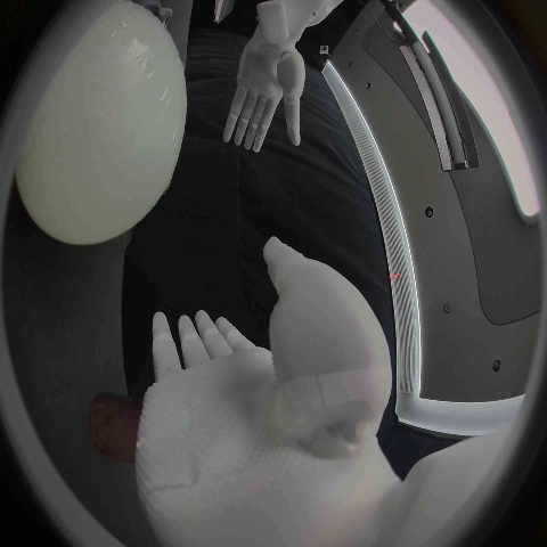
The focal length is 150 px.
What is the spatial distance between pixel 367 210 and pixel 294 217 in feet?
2.752

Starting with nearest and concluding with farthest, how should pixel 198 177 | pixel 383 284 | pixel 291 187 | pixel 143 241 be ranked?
pixel 143 241
pixel 198 177
pixel 291 187
pixel 383 284

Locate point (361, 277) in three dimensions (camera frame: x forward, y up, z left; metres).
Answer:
(0.970, -0.026, -0.654)

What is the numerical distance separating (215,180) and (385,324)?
1.424 metres

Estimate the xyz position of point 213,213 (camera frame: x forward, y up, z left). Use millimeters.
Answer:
(610, 201, 235)

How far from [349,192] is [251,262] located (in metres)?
0.978

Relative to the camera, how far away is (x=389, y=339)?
1001mm

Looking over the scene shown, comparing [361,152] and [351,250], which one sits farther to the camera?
[361,152]

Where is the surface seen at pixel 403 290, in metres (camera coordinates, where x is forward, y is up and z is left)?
(1.010, -0.117, -1.148)

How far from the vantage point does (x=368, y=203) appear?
3.909 ft

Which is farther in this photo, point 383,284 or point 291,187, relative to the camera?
point 383,284

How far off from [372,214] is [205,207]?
135.2 centimetres

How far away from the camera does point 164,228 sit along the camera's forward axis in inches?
19.97

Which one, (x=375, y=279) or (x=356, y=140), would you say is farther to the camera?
(x=356, y=140)

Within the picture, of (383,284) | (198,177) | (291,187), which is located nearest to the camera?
(198,177)

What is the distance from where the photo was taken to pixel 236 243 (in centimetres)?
63.3

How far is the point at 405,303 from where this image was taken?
3.275 ft

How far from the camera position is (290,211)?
794 millimetres

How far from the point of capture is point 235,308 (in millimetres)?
586

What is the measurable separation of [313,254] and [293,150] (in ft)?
1.931

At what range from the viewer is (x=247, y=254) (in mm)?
648

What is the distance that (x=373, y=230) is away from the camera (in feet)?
3.727

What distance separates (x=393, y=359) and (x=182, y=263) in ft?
5.261
